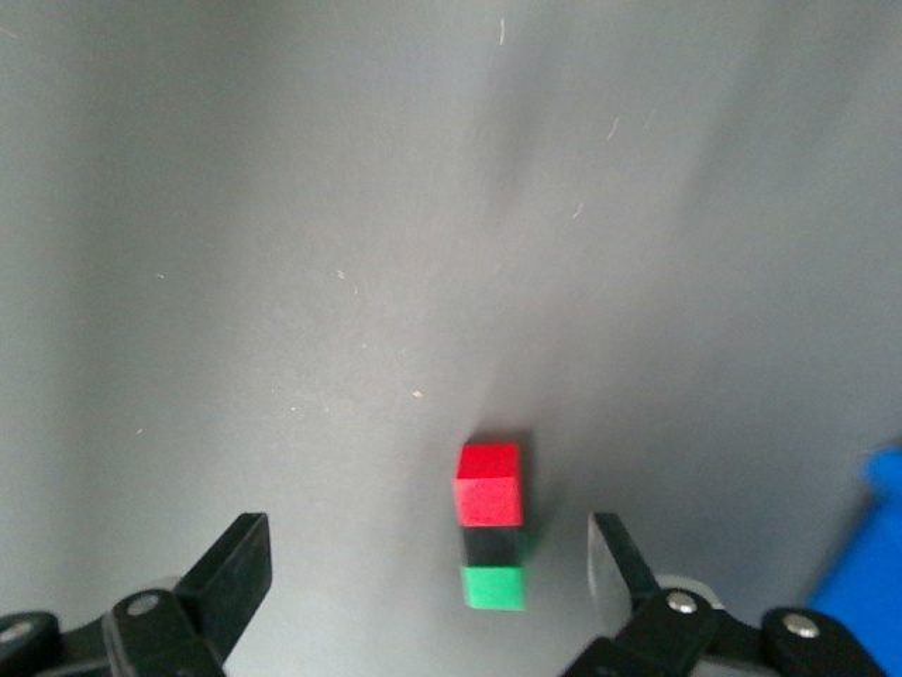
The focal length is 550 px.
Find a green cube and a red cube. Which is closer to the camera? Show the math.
Green cube: pixel (496, 588), depth ~ 33.7 cm
Red cube: pixel (486, 480), depth ~ 30.4 cm
Compare the depths: 30.4 < 33.7
Answer: red cube
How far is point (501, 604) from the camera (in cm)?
34.1
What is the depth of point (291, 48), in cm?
27.1
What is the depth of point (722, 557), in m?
0.372
